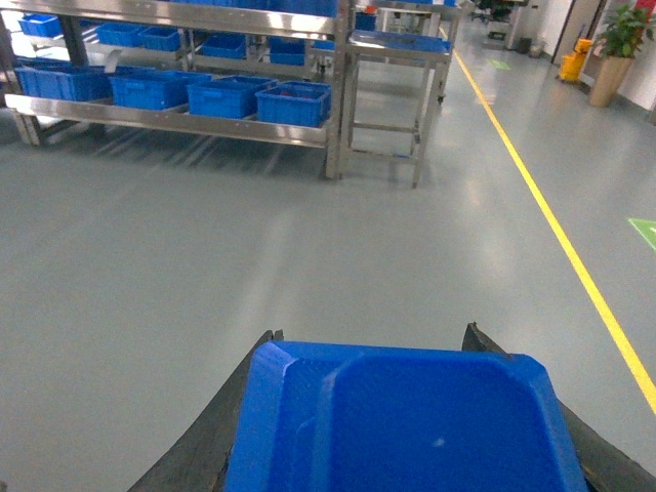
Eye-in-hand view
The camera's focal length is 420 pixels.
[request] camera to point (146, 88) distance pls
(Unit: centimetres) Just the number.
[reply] 233
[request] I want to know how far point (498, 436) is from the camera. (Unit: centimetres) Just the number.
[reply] 6
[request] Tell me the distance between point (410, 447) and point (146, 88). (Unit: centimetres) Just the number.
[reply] 270
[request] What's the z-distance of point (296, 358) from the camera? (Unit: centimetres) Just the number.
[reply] 7
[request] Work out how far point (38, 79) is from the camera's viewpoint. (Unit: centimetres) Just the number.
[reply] 230
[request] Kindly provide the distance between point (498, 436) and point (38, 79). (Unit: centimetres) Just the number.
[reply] 299
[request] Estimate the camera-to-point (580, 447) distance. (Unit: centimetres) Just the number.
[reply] 6
